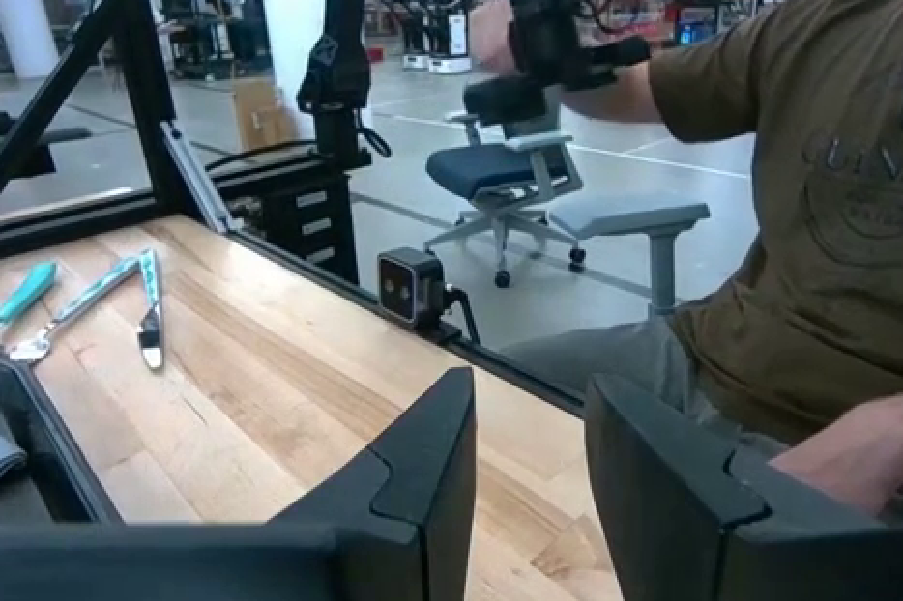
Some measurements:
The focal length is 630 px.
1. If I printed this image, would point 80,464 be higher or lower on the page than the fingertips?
Point 80,464 is lower in the image.
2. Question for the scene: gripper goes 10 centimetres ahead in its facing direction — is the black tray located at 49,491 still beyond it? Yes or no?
Yes.
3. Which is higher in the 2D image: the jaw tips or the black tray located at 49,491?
The jaw tips are higher in the 2D image.
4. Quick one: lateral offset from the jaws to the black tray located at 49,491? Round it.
Roughly 23 centimetres left.
